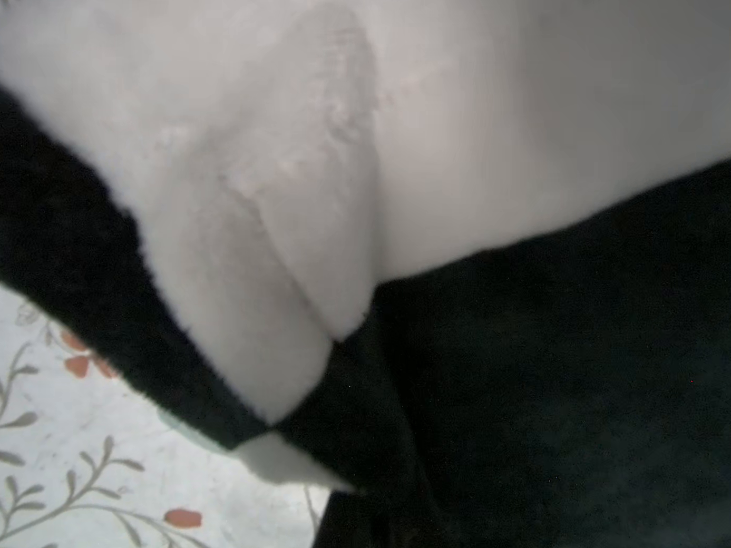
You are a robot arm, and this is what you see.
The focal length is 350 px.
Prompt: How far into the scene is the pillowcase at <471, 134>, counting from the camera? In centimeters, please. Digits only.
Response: 6.7

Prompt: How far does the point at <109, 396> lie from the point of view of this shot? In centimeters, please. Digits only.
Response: 9.6

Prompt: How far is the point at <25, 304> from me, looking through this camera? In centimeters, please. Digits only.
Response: 8.8

